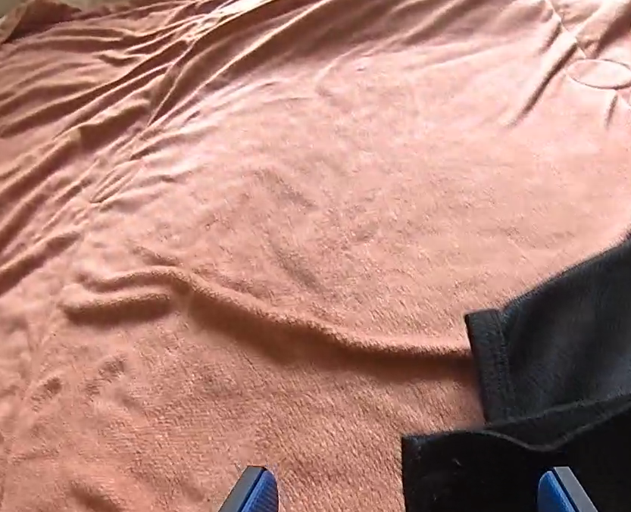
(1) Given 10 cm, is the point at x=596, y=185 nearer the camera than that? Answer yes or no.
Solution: no
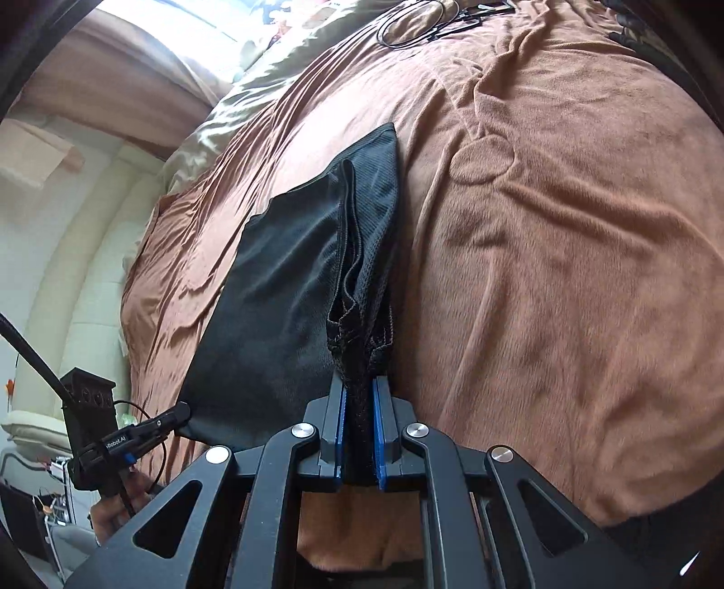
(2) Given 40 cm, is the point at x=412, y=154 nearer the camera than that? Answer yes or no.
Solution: yes
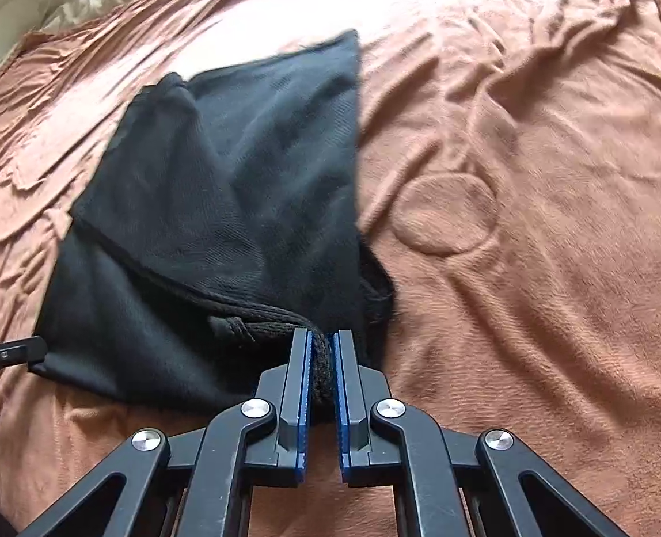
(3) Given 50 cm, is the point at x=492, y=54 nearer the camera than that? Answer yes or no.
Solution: yes
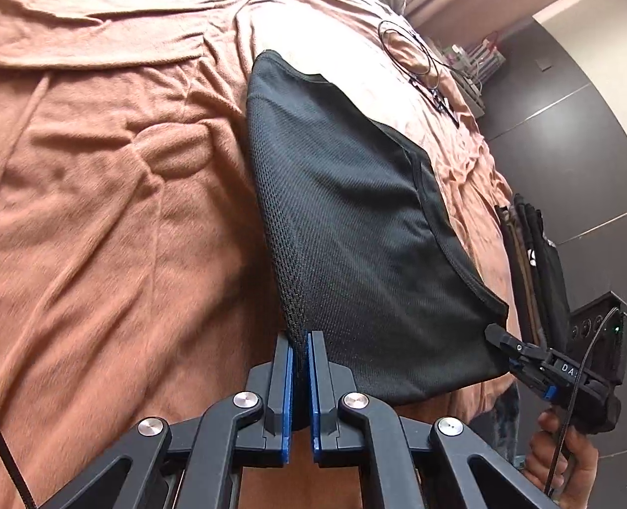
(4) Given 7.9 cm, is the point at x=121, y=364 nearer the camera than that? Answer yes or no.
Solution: no
